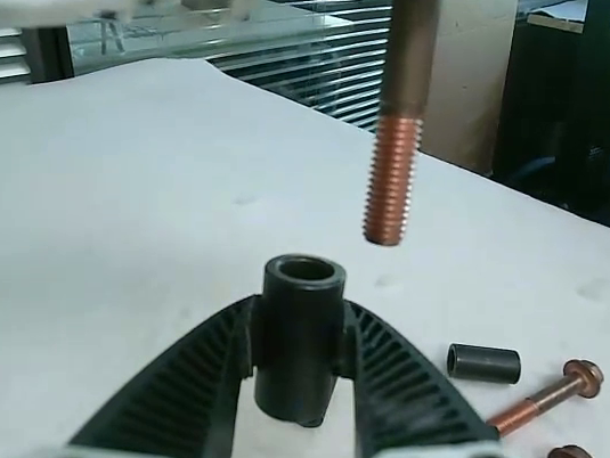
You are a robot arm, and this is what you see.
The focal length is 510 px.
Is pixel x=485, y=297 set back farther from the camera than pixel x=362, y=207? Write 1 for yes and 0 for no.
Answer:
0
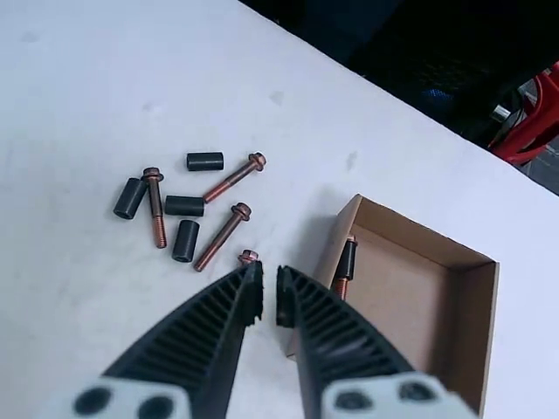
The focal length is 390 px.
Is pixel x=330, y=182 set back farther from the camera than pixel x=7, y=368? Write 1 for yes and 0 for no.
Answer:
1
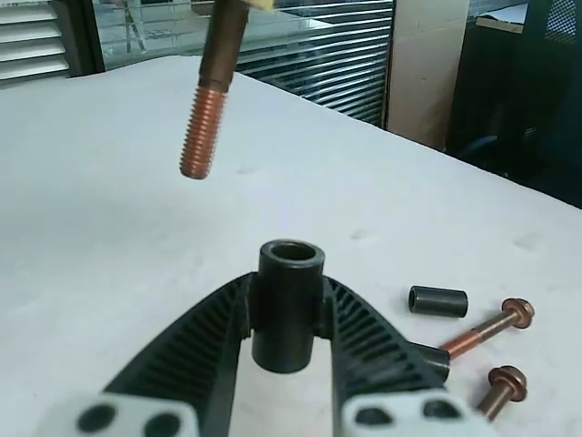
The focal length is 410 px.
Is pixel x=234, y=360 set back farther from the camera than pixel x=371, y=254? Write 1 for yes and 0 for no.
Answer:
0
